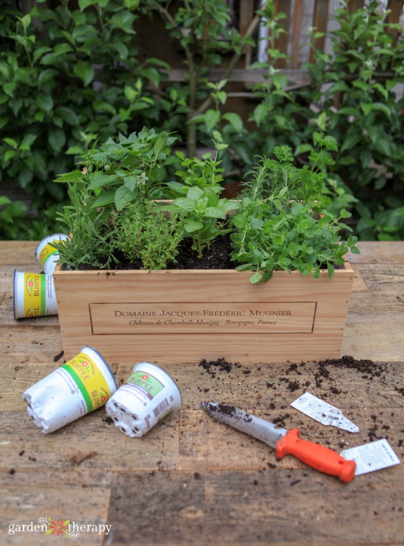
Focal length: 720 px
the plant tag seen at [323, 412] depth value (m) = 1.134
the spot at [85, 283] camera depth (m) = 1.178
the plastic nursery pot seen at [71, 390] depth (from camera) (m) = 1.084
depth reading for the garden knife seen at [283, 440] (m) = 1.061
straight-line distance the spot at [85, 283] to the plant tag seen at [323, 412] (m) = 0.435
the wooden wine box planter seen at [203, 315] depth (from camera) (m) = 1.217
